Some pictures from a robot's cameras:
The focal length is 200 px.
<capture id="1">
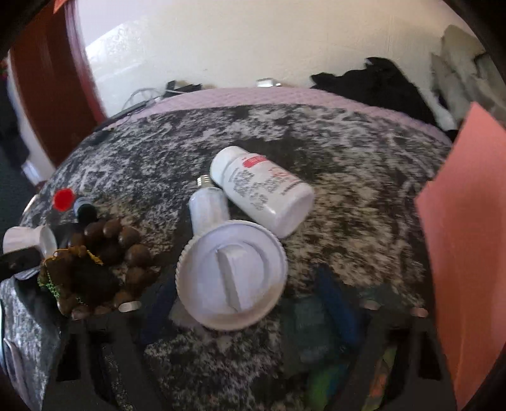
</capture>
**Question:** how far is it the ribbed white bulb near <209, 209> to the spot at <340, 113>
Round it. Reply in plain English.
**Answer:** It's about 28 cm.

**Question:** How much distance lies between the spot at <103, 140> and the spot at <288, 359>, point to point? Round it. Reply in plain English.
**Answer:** Roughly 46 cm in a straight line.

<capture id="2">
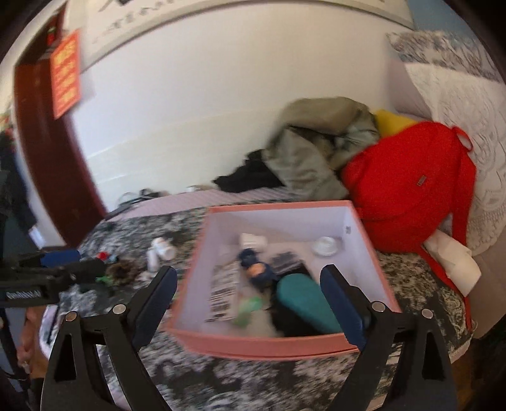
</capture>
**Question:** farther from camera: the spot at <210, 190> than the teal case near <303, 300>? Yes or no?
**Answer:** yes

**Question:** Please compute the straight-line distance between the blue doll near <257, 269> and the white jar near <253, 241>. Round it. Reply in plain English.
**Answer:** Straight line: 9 cm.

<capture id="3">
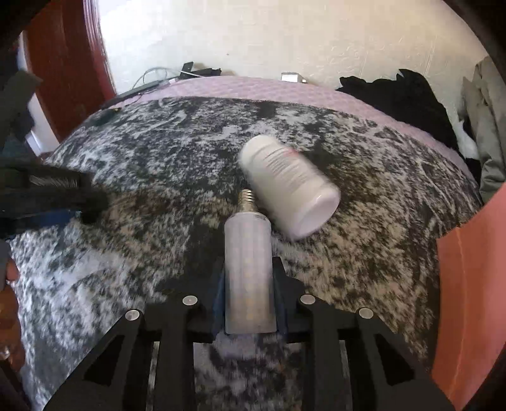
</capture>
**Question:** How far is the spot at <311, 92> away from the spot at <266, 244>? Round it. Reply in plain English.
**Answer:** Around 32 cm.

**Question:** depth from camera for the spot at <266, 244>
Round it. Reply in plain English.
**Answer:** Maybe 11 cm.

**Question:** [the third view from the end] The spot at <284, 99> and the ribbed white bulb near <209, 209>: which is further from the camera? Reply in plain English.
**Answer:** My answer is the spot at <284, 99>.

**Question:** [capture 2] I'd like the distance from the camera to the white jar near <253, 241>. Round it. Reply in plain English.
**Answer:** I'd estimate 47 cm.

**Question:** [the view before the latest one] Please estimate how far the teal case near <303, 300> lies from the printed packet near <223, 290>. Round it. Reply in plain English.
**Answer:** Around 16 cm, point to point.

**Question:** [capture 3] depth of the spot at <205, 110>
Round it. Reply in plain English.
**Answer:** Roughly 24 cm.

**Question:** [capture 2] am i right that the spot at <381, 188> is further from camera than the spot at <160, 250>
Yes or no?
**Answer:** no

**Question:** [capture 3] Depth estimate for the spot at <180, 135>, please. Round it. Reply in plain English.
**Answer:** It's roughly 21 cm from the lens.

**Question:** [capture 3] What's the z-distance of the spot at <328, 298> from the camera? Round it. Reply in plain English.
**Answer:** Depth: 11 cm.

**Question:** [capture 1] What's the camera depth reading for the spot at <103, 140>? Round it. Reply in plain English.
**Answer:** I'd say 30 cm.

